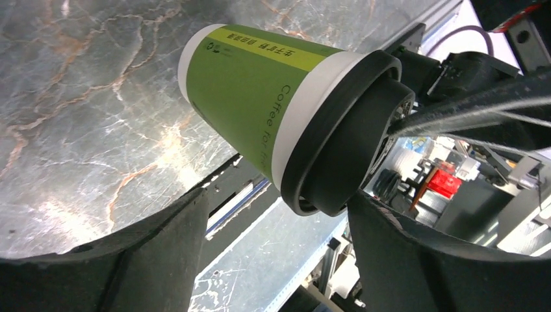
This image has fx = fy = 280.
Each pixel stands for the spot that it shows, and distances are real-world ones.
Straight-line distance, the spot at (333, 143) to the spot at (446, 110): four centimetres.
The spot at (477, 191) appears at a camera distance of three hundred sixty-three centimetres.
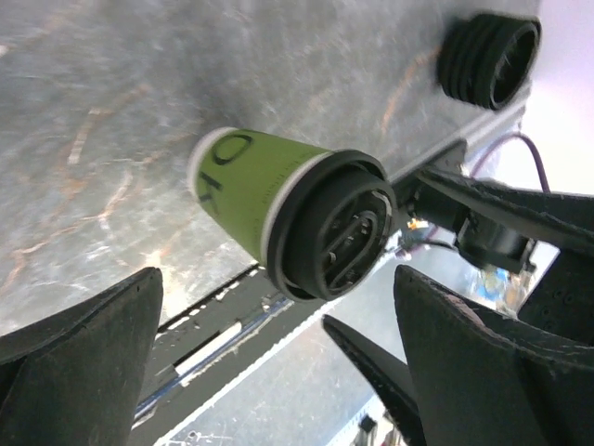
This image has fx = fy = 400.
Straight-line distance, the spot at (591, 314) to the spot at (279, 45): twenty-three centimetres.
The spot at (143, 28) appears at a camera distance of twenty-one centimetres.
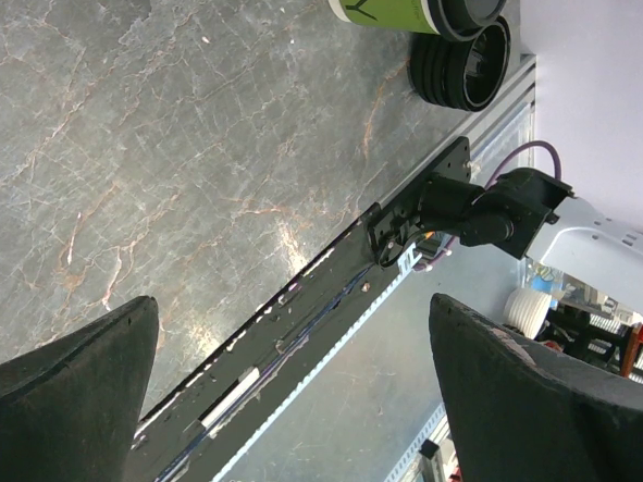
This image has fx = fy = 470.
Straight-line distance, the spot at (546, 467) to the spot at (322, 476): fifty-eight centimetres.
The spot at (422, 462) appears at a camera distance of eighty-two centimetres.
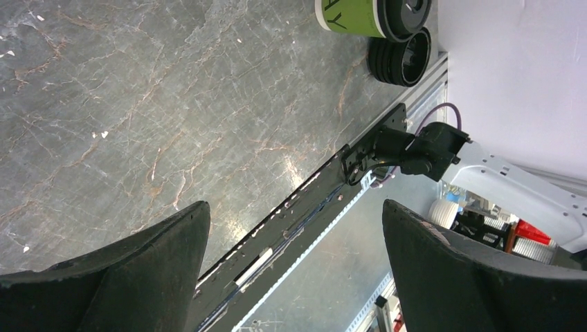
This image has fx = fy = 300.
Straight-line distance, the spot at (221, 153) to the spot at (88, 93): fourteen centimetres.
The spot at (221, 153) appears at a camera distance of thirty-five centimetres.
